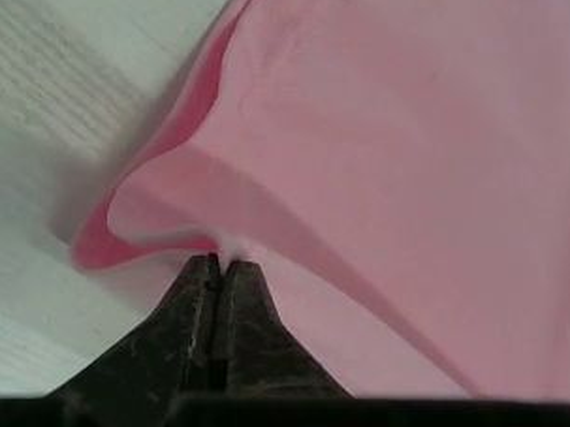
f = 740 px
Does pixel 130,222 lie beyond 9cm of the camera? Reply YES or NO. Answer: YES
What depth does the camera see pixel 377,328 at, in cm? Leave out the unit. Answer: 26.6
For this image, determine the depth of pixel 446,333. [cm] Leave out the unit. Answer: 29.2
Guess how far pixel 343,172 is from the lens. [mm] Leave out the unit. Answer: 234
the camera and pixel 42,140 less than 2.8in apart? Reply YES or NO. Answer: NO
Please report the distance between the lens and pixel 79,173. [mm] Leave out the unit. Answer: 184
